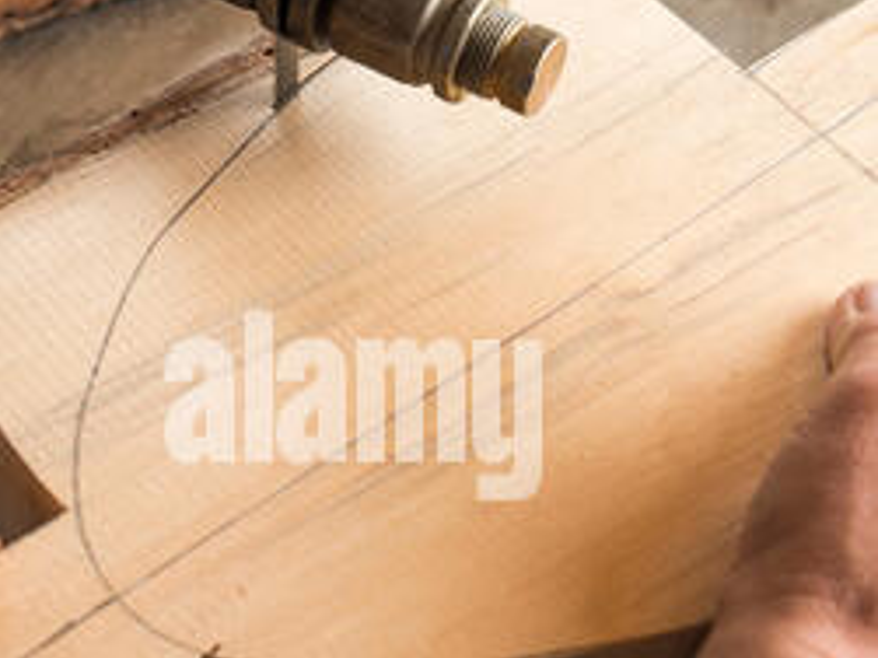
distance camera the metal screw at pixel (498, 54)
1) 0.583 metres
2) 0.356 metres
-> 1
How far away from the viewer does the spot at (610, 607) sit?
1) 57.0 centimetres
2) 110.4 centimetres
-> 1
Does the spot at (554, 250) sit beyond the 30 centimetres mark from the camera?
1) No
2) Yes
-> 2
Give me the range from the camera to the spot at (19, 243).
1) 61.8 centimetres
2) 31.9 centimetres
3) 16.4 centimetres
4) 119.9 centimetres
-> 1
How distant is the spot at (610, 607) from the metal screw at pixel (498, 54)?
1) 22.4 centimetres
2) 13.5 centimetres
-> 2
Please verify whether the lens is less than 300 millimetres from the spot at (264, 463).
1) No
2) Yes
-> 1
